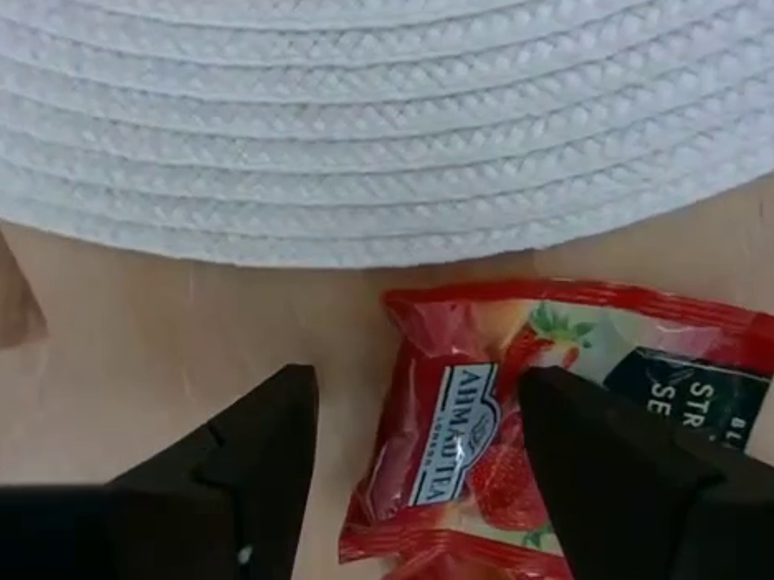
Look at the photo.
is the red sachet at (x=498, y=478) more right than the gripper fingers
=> yes
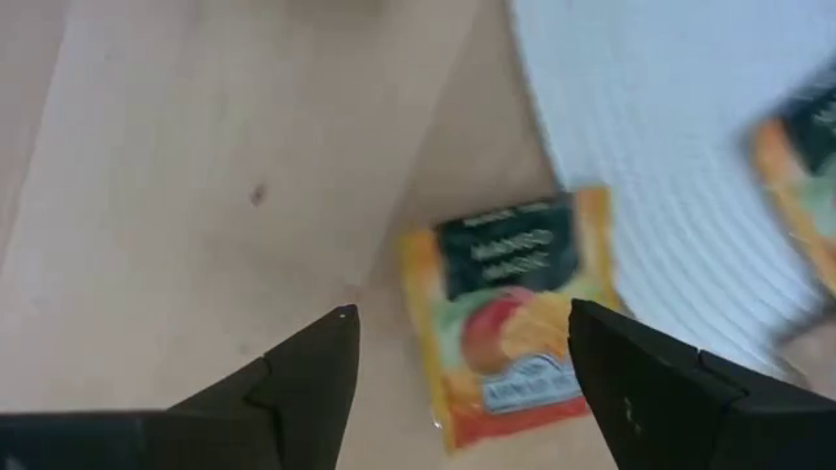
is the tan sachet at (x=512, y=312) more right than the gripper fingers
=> yes
